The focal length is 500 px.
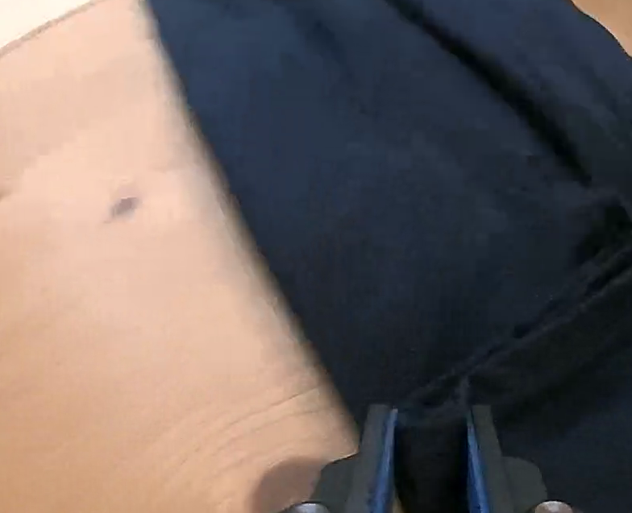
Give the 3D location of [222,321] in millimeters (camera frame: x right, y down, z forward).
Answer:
(-32, 21, 163)

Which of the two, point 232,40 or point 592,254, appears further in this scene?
point 232,40

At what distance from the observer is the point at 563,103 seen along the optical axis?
0.613 feet

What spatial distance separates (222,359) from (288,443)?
3.4 cm

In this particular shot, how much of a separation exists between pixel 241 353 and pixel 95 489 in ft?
0.219

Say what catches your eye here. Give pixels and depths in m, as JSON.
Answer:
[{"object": "wooden table", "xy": [35, 267], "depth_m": 0.176}]

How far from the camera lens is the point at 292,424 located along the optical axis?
144 mm

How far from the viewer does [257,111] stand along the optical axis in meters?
0.205

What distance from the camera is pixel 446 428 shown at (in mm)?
118

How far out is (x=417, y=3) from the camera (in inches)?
9.21

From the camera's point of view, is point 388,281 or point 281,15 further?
point 281,15

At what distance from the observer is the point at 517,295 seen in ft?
0.483

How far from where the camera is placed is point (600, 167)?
170 millimetres

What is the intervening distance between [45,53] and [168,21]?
8.5 centimetres

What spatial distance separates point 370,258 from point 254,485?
0.080 metres

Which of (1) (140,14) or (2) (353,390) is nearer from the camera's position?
(2) (353,390)

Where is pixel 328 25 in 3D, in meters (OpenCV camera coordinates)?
(0.001, -0.114, 0.229)

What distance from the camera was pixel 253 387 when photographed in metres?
0.150
